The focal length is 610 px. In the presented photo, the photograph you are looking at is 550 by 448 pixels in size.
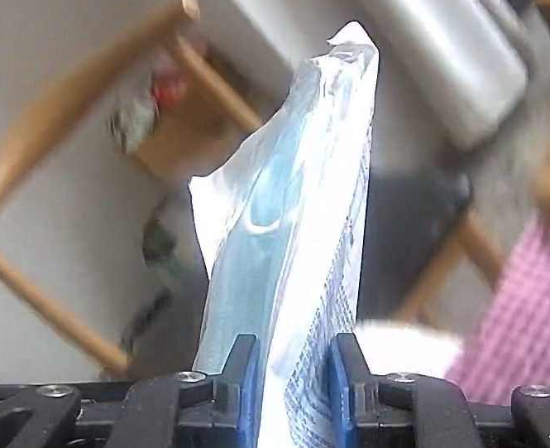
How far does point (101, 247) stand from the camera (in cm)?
151.6

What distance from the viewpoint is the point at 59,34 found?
1399mm

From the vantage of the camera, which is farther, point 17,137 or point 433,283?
point 17,137

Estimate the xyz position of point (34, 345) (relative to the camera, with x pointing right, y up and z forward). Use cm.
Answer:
(-63.7, -32.4, 153.7)

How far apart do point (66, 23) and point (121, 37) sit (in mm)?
813

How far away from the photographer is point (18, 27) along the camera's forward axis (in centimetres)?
136.2

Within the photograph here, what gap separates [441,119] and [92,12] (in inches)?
34.01

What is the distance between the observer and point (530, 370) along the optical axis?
30.0 cm

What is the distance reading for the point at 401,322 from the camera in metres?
0.515

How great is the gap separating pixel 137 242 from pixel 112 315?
202 millimetres

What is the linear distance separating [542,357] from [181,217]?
1.239 m

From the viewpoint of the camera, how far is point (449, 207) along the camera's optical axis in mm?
533

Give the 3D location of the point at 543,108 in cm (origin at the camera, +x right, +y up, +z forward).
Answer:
(56.2, 24.0, 119.8)

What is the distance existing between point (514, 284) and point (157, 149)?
3.526 feet

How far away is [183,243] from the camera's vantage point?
55.52 inches

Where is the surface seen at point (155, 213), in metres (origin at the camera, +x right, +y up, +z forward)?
(-0.300, 0.026, 1.549)

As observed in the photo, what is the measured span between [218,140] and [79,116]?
2.076 feet

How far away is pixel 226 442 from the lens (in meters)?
0.089

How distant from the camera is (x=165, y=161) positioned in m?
1.332
